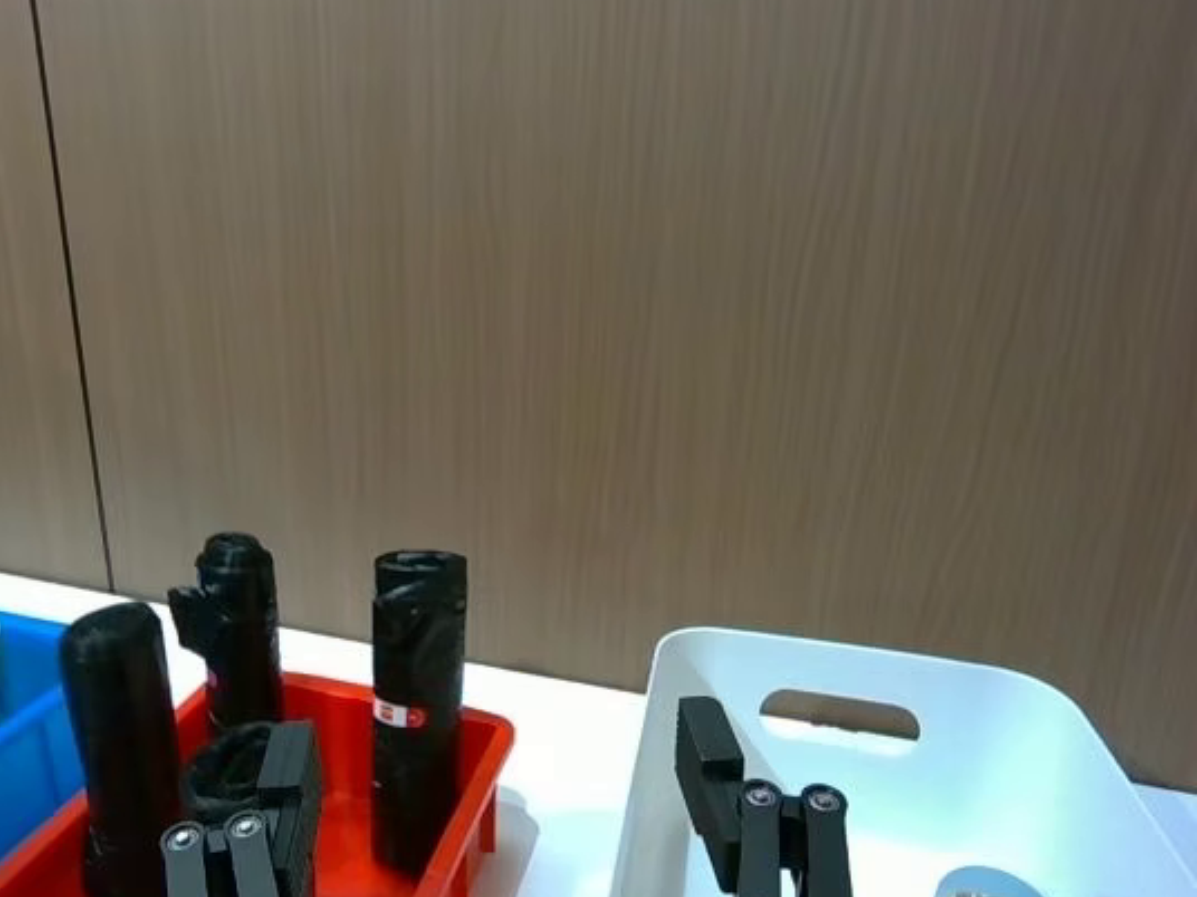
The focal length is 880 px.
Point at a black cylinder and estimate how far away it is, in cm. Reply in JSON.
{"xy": [420, 603], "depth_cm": 40.9}
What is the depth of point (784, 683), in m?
0.454
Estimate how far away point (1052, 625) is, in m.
0.508
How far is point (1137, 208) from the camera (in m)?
0.433
